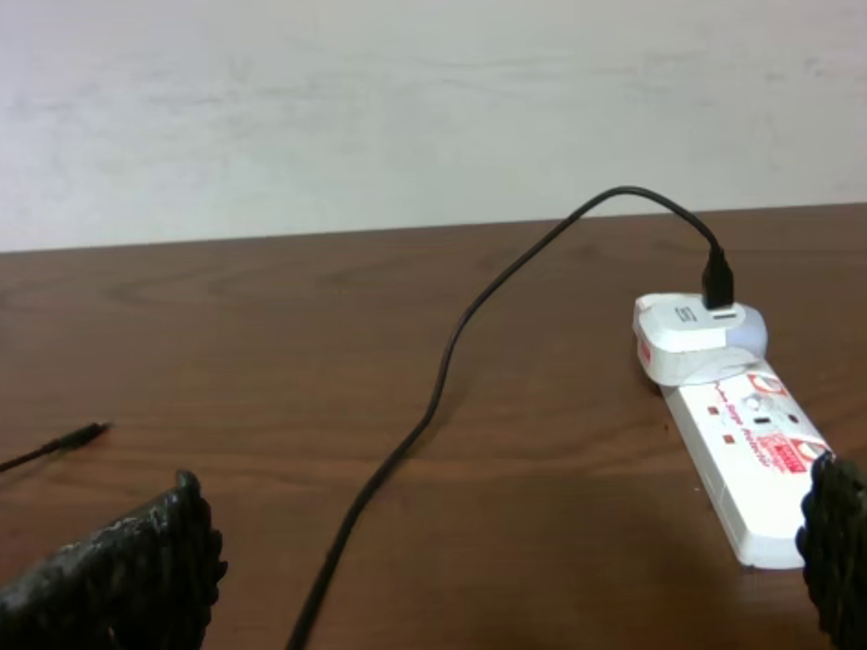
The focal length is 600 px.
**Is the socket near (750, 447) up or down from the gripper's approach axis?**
down

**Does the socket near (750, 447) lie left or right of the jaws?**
right

